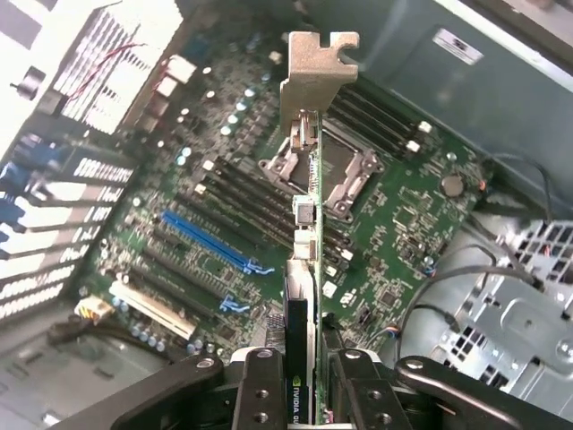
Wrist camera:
[request] Distance of the processor socket at (336, 175) from the lens? Give it in cm. A rough figure will do. Digits only.
[reply] 33
[request] Distance of the bracket at (317, 72) from the lens? Give it in cm. A rough figure will do. Digits only.
[reply] 11
[request] Distance of the spot at (25, 168) from the lens? Give it in cm. A rough figure will do. Digits only.
[reply] 21
[request] Distance of the spot at (343, 282) from the lens? Give it in cm. A rough figure will do. Digits only.
[reply] 34
[request] Distance of the spot at (516, 95) from the lens? Give it in cm. A rough figure will do. Digits only.
[reply] 23
[request] Distance of the spot at (124, 195) from the lens? Give it in cm. A rough figure will do. Digits only.
[reply] 33
[request] What is the distance between the bracket at (317, 72) and the spot at (371, 247), measured point to point? Give it in cm. A rough figure will do. Digits only.
[reply] 25
